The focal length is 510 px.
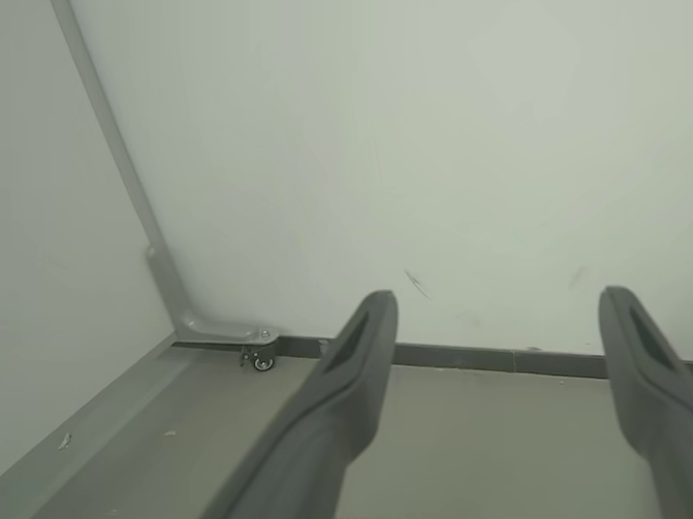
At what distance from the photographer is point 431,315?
894 mm

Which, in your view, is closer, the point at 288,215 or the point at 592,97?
the point at 592,97

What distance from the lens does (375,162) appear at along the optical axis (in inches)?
31.77

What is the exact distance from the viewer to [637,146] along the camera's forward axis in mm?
616

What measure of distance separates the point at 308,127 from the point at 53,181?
40.1 cm

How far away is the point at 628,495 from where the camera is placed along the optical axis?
59.8 cm

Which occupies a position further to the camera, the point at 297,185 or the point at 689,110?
the point at 297,185

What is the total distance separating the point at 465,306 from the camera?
85.3cm

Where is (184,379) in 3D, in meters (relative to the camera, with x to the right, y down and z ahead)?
(-0.313, 0.240, 1.102)

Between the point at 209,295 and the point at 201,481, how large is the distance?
0.388 meters

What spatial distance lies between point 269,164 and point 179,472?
50.9 centimetres

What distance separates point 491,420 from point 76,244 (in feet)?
2.372

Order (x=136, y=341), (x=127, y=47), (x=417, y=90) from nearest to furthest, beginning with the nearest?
(x=417, y=90)
(x=127, y=47)
(x=136, y=341)

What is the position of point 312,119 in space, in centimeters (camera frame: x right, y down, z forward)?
(-4.8, -21.3, 82.3)

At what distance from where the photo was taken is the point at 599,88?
610 millimetres

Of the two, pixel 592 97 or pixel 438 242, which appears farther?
pixel 438 242

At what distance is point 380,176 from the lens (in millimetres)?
812

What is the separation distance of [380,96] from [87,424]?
0.717 metres

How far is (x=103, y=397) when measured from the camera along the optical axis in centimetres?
96.3

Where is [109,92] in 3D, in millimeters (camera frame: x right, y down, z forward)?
(-385, -278, 974)

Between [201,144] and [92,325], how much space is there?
35.0 centimetres

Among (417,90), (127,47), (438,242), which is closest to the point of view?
(417,90)

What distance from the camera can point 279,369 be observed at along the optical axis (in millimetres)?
1049
